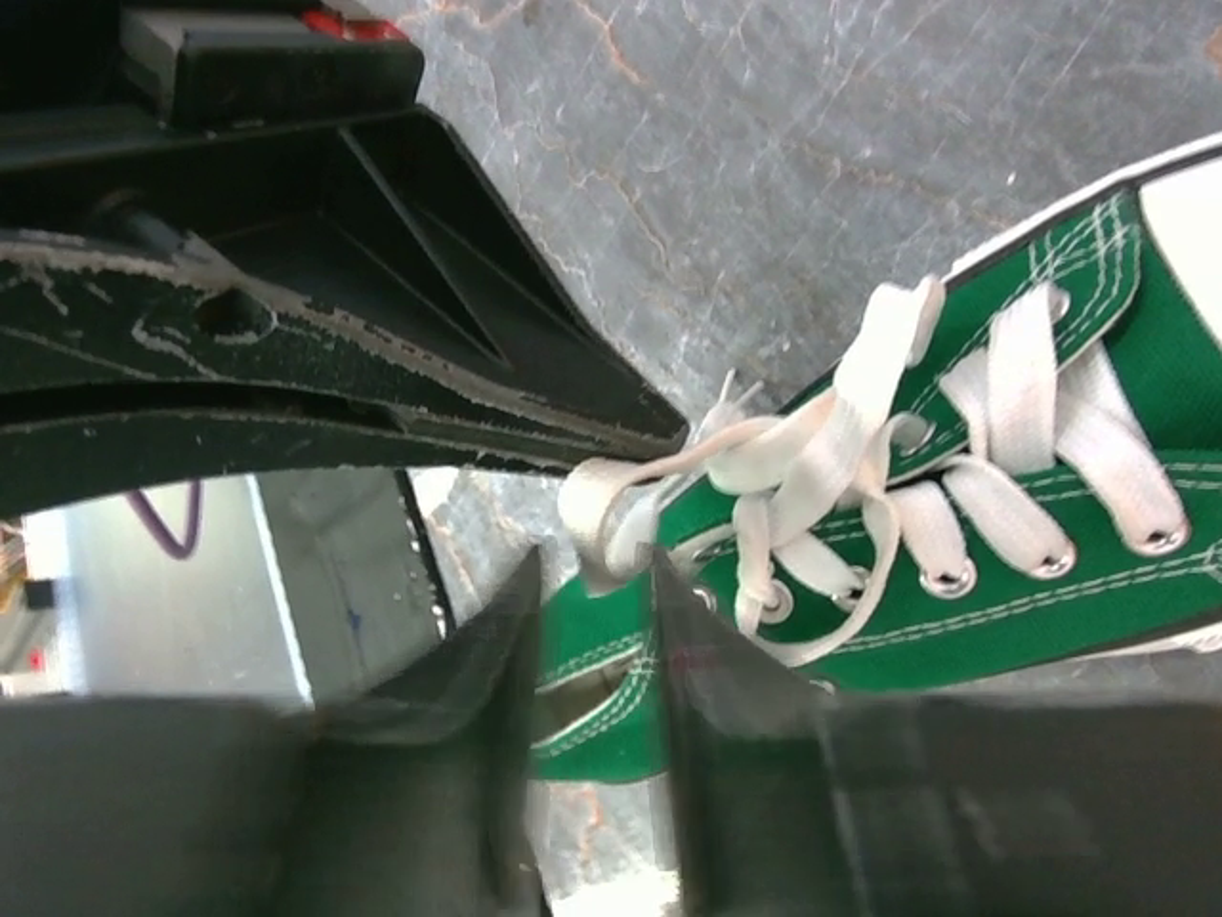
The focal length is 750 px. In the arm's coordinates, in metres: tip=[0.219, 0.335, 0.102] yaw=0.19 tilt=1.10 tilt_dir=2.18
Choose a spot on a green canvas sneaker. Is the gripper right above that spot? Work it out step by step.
Green canvas sneaker: at (982, 501)
Spot straight below the gripper: (793, 551)
Offset right in the image ≈ 0.064 m
Offset up in the image ≈ 0.011 m
Image right, in the arm's axes = (cos(yaw), sin(yaw)) = (cos(0.19), sin(0.19)) = (0.982, 0.189)
Image up, in the arm's axes = (-sin(yaw), cos(yaw)) = (-0.189, 0.982)
Move = offset right · image right + offset up · image up = 0.064 · (0.982, 0.189) + 0.011 · (-0.189, 0.982) = (0.061, 0.023) m
New position = tip + move = (0.219, 0.335) + (0.061, 0.023) = (0.280, 0.358) m
Length of the move = √(0.061² + 0.023²) = 0.065 m
Lined up (within 0.02 m)? 0.065 ≥ 0.02, so no
